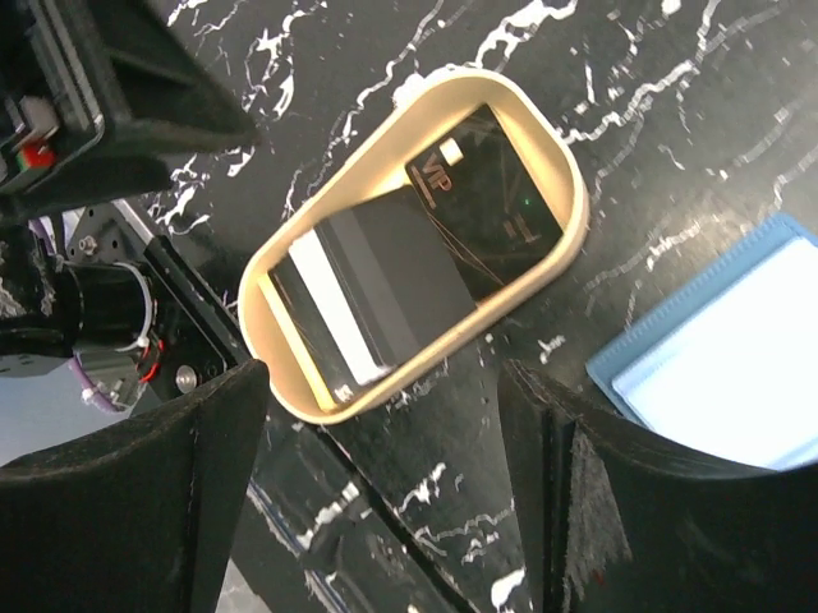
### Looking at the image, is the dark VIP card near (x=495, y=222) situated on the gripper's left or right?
Right.

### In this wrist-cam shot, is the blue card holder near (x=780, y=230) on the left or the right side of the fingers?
Right.

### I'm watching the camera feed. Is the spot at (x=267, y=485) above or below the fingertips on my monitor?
Below.

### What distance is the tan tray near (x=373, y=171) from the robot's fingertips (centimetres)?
14.3 cm.

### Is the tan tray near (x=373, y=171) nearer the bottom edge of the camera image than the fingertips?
No.

